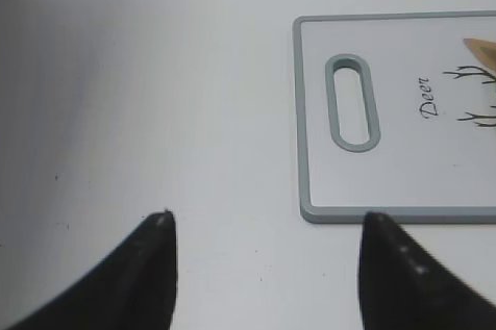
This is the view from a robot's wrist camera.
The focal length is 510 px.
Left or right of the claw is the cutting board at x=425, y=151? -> Should be right.
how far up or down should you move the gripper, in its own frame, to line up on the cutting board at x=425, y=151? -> Move 100 millimeters down.
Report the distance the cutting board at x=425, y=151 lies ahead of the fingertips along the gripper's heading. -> Roughly 276 millimeters ahead of the tips.
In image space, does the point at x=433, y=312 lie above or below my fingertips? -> The point at x=433, y=312 appears below the fingertips in the photo.
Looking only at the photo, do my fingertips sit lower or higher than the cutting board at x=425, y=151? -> The fingertips are lower in the photo.
